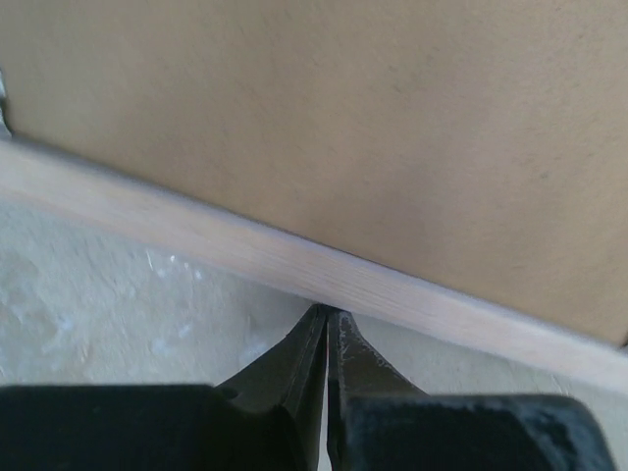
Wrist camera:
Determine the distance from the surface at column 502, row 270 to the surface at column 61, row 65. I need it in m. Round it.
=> 0.15 m
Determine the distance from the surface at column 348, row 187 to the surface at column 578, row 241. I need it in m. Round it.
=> 0.09 m
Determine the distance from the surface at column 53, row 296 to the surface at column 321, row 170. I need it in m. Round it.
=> 0.09 m
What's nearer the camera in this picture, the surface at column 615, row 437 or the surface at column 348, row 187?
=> The surface at column 348, row 187
